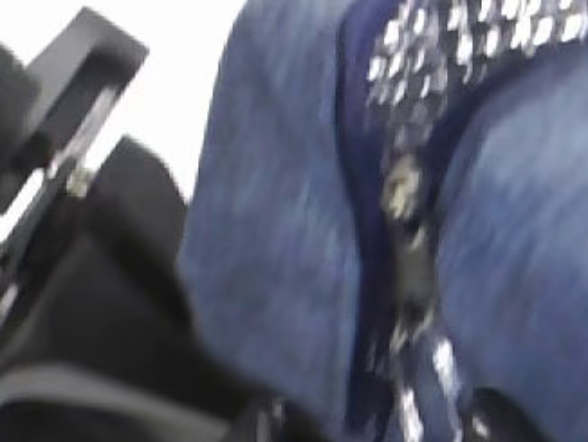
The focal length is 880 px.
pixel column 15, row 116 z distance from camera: 18.8 cm
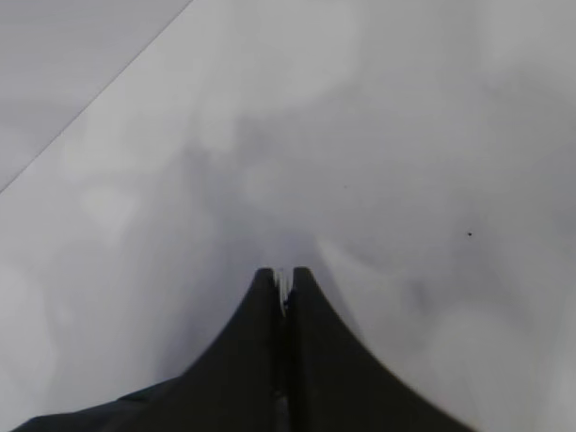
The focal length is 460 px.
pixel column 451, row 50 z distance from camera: 22.1 cm
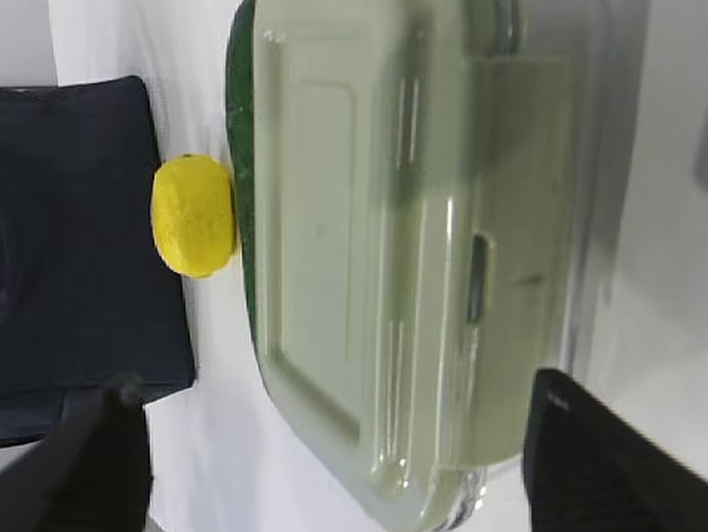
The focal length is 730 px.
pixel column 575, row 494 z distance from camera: 9.8 cm
